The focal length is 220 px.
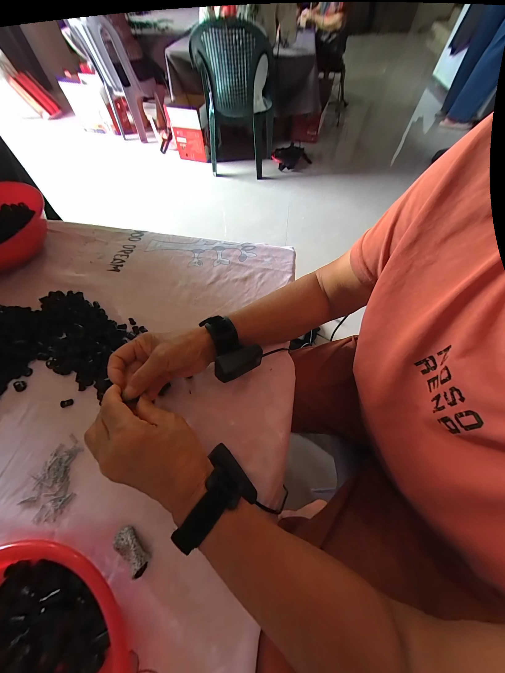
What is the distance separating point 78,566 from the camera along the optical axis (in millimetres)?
224

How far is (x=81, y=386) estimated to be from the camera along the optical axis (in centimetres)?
32.9

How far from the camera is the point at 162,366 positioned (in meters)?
0.26

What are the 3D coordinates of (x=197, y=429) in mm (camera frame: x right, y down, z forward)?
(-77, 130, 303)

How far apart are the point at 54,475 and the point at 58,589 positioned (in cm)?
11.2

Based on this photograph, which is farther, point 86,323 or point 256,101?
point 256,101

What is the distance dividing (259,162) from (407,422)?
185.6cm

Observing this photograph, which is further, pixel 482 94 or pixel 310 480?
pixel 482 94

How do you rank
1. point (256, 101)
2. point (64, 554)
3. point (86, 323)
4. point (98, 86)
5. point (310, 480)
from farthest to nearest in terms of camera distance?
1. point (98, 86)
2. point (256, 101)
3. point (310, 480)
4. point (86, 323)
5. point (64, 554)

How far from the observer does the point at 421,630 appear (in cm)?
16.6

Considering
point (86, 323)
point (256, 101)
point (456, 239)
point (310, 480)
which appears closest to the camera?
point (456, 239)

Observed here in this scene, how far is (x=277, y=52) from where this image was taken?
1205mm

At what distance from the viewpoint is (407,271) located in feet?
0.74

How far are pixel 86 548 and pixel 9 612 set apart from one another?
69 millimetres

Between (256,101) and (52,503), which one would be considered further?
(256,101)

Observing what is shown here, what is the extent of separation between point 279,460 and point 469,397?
215mm

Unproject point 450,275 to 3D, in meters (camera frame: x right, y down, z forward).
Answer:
(0.179, -0.055, 0.196)

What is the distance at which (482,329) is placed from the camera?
171mm

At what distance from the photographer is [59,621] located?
21.2 cm

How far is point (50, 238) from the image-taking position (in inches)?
18.70

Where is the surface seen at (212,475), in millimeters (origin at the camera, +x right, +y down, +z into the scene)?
(-39, 136, 211)

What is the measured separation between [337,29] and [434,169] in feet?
8.09

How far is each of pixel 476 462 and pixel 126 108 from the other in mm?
2687
